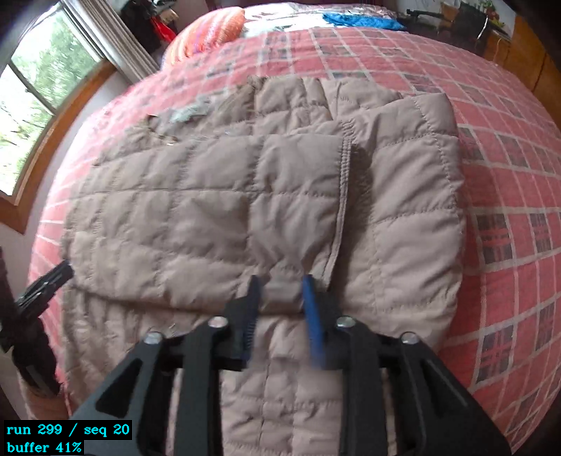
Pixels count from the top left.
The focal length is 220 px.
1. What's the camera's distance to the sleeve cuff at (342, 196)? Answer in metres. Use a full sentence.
The distance from the camera to the sleeve cuff at (342, 196) is 0.121 metres.
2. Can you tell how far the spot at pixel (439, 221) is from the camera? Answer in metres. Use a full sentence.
The distance between the lens and the spot at pixel (439, 221) is 0.099 metres.
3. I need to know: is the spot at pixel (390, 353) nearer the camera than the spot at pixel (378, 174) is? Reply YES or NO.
YES
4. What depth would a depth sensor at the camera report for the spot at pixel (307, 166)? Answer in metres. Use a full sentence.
The z-distance from the camera to the spot at pixel (307, 166) is 0.129 metres.
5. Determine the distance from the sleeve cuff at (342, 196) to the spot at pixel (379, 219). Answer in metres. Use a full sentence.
Between the sleeve cuff at (342, 196) and the spot at pixel (379, 219), the distance is 0.027 metres.
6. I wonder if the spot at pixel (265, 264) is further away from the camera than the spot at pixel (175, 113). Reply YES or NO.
NO
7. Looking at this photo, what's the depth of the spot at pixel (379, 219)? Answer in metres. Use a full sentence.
Relative to the camera, the spot at pixel (379, 219) sits at a depth of 0.122 metres.
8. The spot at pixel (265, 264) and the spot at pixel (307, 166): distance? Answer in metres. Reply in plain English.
Straight-line distance, the spot at pixel (265, 264) to the spot at pixel (307, 166): 0.065 metres.
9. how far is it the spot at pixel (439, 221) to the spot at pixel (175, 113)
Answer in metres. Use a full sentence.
In the real scene, the spot at pixel (439, 221) and the spot at pixel (175, 113) are separated by 0.311 metres, point to point.
